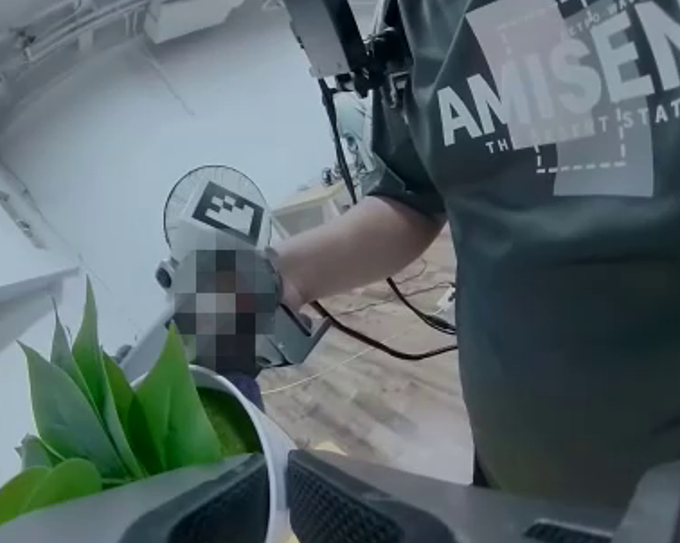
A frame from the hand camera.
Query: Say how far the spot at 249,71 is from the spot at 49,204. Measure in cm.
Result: Somewhere around 238.2 cm.
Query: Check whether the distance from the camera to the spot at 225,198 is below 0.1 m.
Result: Nope
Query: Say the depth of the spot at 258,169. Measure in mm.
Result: Close to 2676 mm.
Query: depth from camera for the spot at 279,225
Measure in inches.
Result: Maybe 113.4 in.
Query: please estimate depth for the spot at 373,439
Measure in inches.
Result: Roughly 44.9 in from the viewpoint.
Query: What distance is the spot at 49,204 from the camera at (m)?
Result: The camera is 1.504 m from the spot at 49,204.
